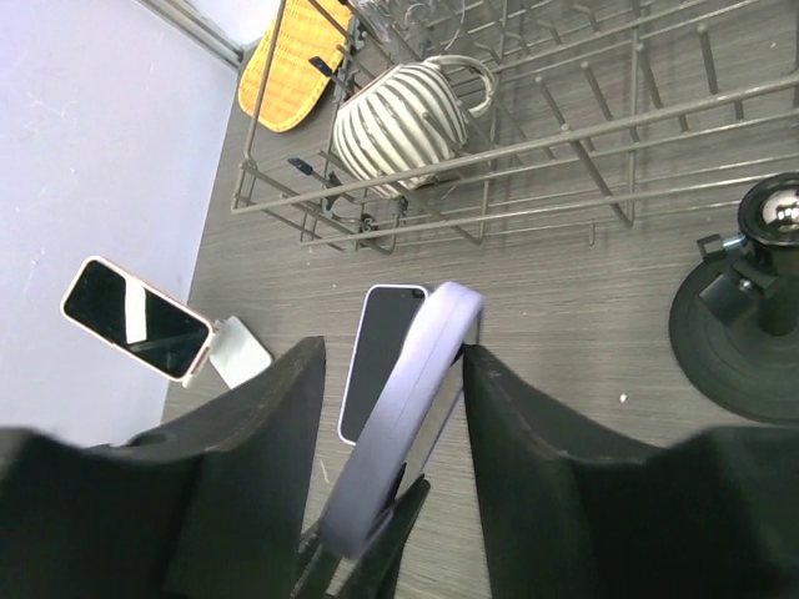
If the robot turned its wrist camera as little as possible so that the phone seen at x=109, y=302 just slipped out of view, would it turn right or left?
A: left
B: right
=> B: right
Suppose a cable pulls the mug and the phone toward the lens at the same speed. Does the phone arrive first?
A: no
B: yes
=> A: no
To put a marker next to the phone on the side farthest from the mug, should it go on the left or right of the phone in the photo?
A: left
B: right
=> A: left
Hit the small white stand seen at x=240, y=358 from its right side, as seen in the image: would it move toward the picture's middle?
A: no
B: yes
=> A: no
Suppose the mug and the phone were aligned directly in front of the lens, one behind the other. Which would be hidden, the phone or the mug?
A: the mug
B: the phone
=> B: the phone
